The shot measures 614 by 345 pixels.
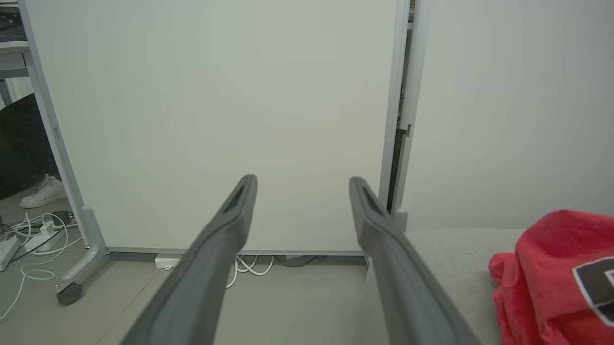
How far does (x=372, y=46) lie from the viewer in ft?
1.862

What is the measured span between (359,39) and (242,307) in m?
0.797

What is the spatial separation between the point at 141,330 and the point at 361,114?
2.090 feet

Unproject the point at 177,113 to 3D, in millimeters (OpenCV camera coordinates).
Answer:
(-352, -160, 644)

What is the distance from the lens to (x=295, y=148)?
2.196ft

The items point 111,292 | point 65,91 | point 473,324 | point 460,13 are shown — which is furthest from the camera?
point 111,292

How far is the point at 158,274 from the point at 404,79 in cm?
99.2

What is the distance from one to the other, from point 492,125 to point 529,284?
1.851ft

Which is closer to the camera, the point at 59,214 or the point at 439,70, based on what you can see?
the point at 439,70

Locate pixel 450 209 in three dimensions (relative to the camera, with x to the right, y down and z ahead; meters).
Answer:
(0.454, 0.118, 0.719)

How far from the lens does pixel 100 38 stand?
58.0cm

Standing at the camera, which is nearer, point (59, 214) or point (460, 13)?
point (460, 13)

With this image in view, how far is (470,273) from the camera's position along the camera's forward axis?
1.049 ft

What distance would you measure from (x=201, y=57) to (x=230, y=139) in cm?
22.0

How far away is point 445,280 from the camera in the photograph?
0.318m

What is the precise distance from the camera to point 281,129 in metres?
0.650

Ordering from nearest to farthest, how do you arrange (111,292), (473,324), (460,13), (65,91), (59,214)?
1. (473,324)
2. (460,13)
3. (65,91)
4. (111,292)
5. (59,214)

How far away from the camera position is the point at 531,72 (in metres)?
0.562

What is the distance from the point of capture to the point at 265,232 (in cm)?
77.3

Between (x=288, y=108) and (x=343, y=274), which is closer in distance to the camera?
(x=288, y=108)

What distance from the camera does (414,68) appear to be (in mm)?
582

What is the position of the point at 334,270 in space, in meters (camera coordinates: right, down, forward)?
(0.105, 0.345, 0.815)

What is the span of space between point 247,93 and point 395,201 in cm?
53.3
